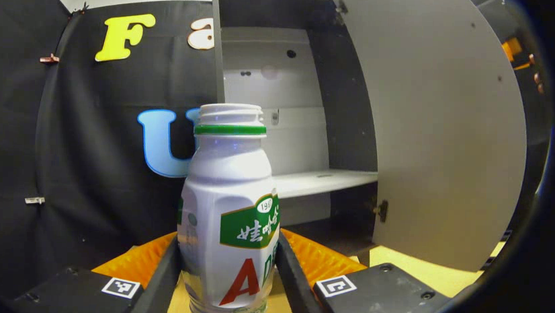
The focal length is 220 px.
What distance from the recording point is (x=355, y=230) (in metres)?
0.57

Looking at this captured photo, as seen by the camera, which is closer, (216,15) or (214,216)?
(214,216)

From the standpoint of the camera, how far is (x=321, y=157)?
74.4 cm

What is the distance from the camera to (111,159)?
643 millimetres

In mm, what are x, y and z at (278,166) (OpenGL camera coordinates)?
(4, -37, -697)

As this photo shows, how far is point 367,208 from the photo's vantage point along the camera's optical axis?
51.9cm

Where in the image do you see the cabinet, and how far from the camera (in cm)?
(292, 87), 71.4 cm

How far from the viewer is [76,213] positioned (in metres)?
0.57

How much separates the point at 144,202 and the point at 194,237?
0.77 meters

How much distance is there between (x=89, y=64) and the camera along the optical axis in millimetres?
577

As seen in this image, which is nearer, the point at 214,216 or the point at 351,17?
the point at 214,216

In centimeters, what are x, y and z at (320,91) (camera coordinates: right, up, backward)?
(16.6, 25.8, -74.3)

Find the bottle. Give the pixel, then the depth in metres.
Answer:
(228, 216), 0.096 metres

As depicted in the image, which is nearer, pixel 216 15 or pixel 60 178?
pixel 216 15

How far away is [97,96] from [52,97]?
0.24m

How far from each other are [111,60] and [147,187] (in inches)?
25.47

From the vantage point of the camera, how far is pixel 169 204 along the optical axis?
0.73 meters

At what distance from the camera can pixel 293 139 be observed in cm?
71.2

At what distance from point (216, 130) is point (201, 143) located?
0.01 metres
